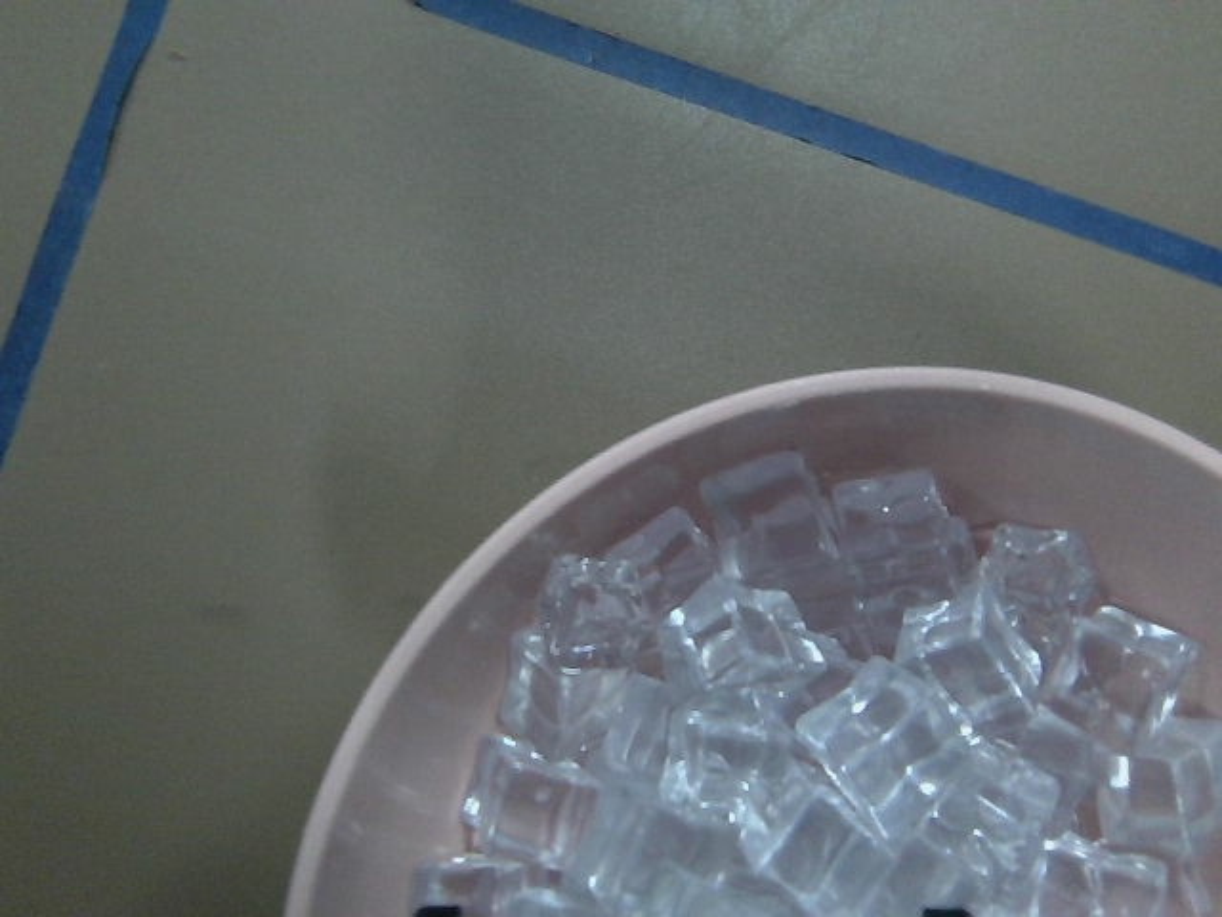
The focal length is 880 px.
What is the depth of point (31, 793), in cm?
22.5
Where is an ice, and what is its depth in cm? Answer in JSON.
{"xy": [527, 807], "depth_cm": 19.3}
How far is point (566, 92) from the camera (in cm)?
23.6
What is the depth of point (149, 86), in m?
0.23
